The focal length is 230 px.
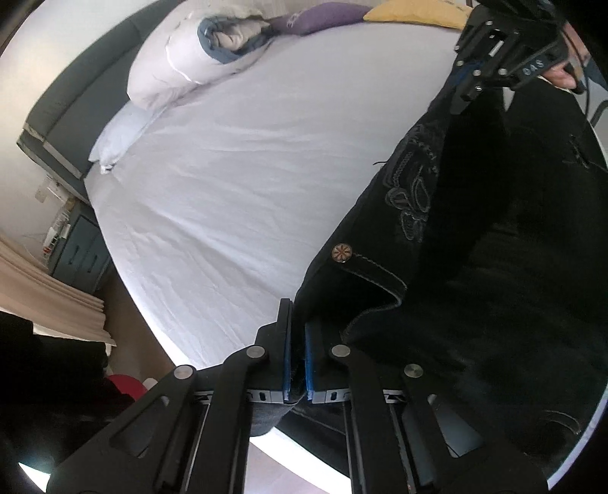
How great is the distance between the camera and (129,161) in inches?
27.54

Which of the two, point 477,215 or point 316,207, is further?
point 316,207

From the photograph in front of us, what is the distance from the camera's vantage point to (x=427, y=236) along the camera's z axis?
0.769 ft

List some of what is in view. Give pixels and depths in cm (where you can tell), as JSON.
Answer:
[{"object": "metal button", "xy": [341, 253]}, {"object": "white-sheeted bed", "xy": [236, 182], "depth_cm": 37.8}, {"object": "pillow", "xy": [117, 140], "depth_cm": 78.4}]

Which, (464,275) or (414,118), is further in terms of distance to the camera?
(414,118)

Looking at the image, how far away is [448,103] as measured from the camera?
178 mm

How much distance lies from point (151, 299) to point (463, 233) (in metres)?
0.512

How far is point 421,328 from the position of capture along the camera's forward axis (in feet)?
0.646

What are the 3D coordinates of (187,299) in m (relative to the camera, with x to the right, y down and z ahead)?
(-0.180, 0.085, 0.355)

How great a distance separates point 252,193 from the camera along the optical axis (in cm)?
35.4

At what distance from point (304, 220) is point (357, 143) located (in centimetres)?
14.5

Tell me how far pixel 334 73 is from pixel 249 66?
37.3 centimetres

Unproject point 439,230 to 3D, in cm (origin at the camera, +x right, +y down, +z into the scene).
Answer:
(15.6, -1.8, 22.9)

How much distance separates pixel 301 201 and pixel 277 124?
0.672ft

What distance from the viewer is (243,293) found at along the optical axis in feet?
1.062

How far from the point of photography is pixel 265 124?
1.420ft

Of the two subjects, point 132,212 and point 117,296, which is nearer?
point 132,212

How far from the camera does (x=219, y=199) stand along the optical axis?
380 mm
